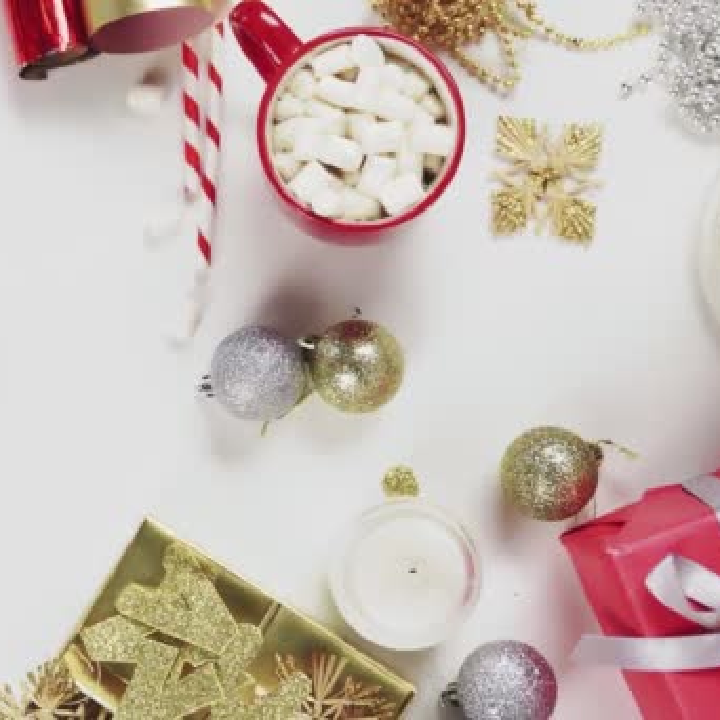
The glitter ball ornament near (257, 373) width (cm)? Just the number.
3.8
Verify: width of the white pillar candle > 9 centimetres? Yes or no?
No.
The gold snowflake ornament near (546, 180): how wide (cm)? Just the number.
4.8
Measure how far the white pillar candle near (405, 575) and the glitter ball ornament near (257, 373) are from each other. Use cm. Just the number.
10.6
